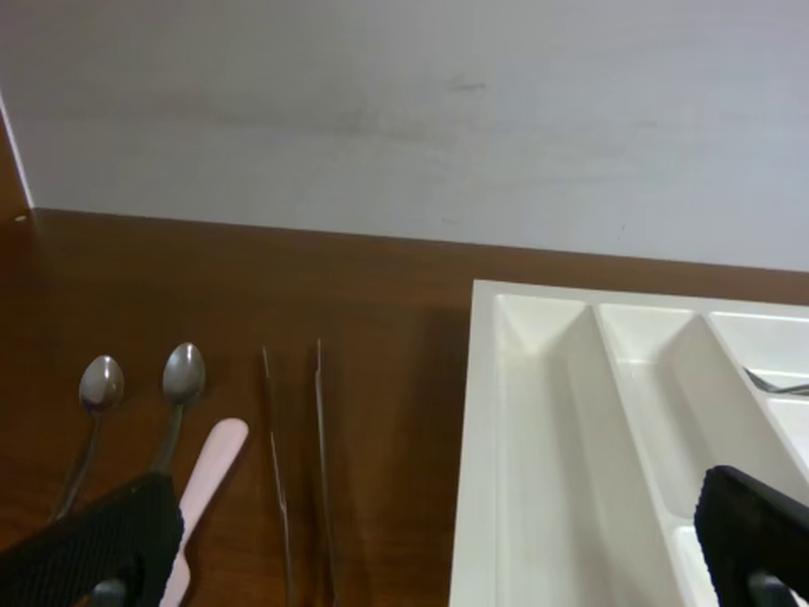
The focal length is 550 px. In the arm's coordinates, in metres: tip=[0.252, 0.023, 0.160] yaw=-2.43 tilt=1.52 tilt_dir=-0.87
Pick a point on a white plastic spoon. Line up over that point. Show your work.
White plastic spoon: pixel (226, 439)
Where the gripper would land: below the picture
Error right in the picture ≈ -0.123 m
Error up in the picture ≈ 0.185 m
Picture right, in the arm's axes = (cos(yaw), sin(yaw)) = (cos(-2.43), sin(-2.43)) = (-0.757, -0.653)
Picture up, in the arm's axes = (-sin(yaw), cos(yaw)) = (0.653, -0.757)
Move = error right × picture right + error up × picture up = -0.123 × (-0.757, -0.653) + 0.185 × (0.653, -0.757) = (0.214, -0.060) m
New position = tip + move = (0.252, 0.023) + (0.214, -0.060) = (0.466, -0.037) m
Distance to move = √(0.214² + (-0.060)²) = 0.222 m
Lined up before moving (within 0.02 m)? 0.222 ≥ 0.02, so no
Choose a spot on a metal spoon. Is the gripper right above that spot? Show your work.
Metal spoon: pixel (101, 378)
Where the gripper would land: below the picture
Error right in the picture ≈ -0.217 m
Error up in the picture ≈ 0.226 m
Picture right, in the arm's axes = (cos(yaw), sin(yaw)) = (cos(-2.43), sin(-2.43)) = (-0.757, -0.653)
Picture up, in the arm's axes = (-sin(yaw), cos(yaw)) = (0.653, -0.757)
Move = error right × picture right + error up × picture up = -0.217 × (-0.757, -0.653) + 0.226 × (0.653, -0.757) = (0.312, -0.029) m
New position = tip + move = (0.252, 0.023) + (0.312, -0.029) = (0.564, -0.006) m
Distance to move = √(0.312² + (-0.029)²) = 0.313 m
Lined up (within 0.02 m)? 0.313 ≥ 0.02, so no
